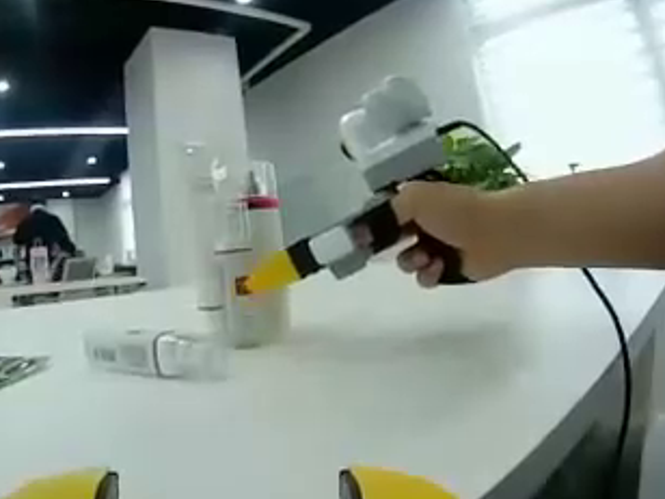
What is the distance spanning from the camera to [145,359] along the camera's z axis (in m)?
0.282

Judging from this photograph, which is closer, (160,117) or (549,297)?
(549,297)

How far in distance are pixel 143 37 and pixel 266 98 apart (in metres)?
1.321

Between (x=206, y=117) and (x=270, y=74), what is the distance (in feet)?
4.044

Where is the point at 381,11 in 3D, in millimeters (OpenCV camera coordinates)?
(427, -1666, 2948)

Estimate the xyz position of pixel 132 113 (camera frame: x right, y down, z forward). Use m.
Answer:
(-1.414, -1.010, 2.995)

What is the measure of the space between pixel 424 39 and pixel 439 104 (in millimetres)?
458

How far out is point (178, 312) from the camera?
0.589 metres

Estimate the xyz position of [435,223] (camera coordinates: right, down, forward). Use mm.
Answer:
(72, -18, 314)

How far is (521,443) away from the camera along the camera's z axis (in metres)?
0.153

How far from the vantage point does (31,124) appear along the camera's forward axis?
369.7 cm

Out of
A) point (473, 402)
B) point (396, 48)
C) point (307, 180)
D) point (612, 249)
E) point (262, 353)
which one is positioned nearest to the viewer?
point (473, 402)

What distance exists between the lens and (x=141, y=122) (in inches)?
113.49

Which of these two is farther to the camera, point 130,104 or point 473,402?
point 130,104

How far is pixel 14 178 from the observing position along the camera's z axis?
167.15 inches

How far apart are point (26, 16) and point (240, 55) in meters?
1.762

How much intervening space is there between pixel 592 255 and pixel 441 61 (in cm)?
269.9

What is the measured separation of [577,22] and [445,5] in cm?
90.1

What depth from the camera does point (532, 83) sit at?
2246mm

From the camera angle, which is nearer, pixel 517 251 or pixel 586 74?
pixel 517 251

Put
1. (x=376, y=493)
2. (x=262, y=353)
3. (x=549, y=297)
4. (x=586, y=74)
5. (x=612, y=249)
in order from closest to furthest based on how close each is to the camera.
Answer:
(x=376, y=493) < (x=612, y=249) < (x=262, y=353) < (x=549, y=297) < (x=586, y=74)

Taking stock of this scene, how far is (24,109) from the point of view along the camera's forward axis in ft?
11.192

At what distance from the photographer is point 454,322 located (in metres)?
0.389
